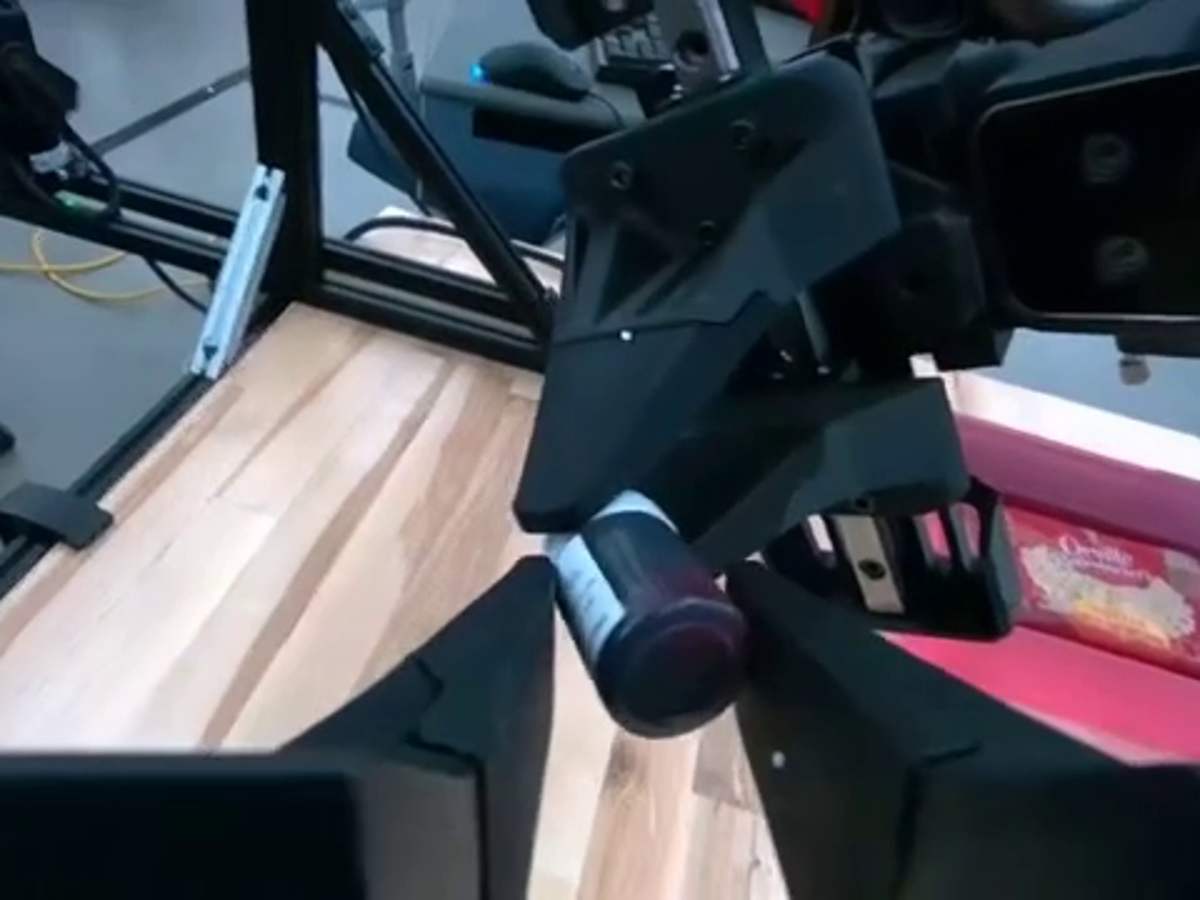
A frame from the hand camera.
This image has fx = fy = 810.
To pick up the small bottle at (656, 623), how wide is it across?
Around 0.017 m
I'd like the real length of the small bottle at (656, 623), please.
Around 0.029 m
